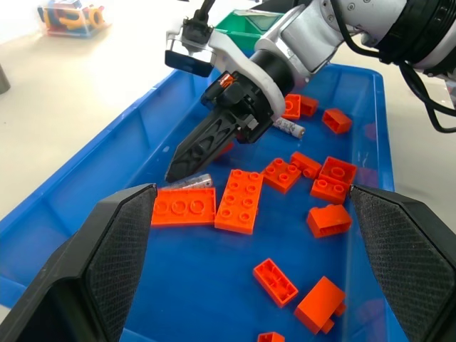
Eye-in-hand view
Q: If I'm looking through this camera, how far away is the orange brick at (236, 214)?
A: 22.0 cm
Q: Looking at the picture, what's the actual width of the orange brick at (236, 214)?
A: 2.9 cm
